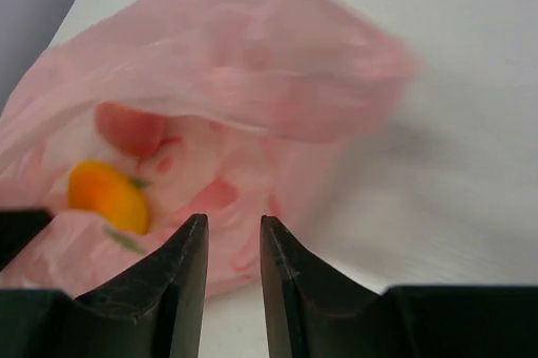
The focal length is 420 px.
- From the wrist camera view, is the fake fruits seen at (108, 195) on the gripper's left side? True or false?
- True
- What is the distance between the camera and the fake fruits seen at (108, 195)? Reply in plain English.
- The photo places the fake fruits seen at (108, 195) at a depth of 38.9 cm.
